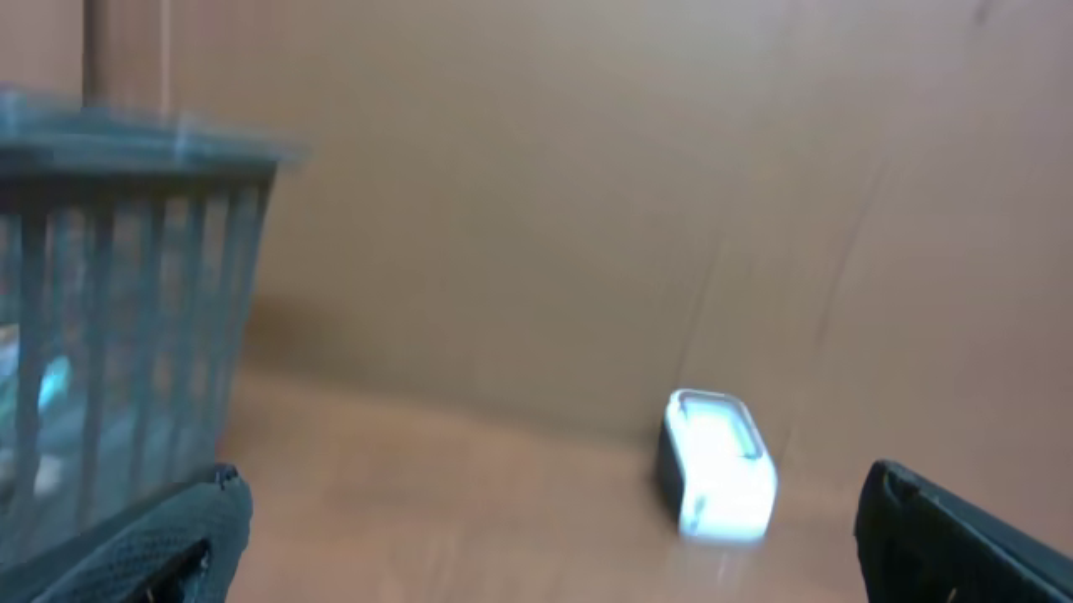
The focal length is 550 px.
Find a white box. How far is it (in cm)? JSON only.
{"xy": [721, 464], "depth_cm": 51.1}
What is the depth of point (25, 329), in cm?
21.7
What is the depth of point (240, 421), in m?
0.540
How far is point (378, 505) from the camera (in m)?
0.457
